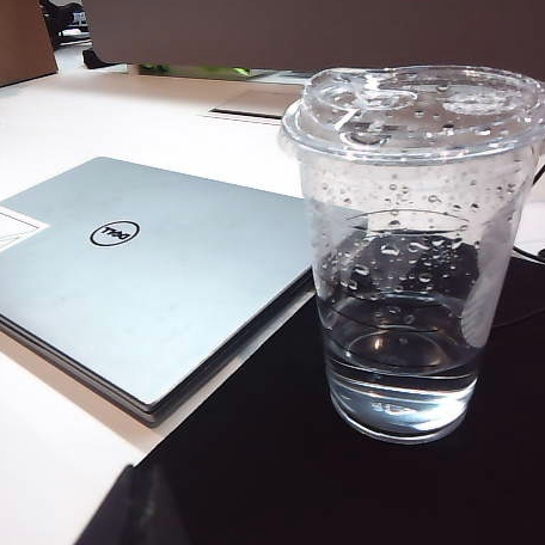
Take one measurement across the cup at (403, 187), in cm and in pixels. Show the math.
Actual size ≈ 14.7 cm
Edges: (329, 387), (448, 67)
Apparent size = √((448 - 329)² + (387 - 67)²) = 341 px
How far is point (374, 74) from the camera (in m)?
0.216
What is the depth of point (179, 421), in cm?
28.3
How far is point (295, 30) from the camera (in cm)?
72.5
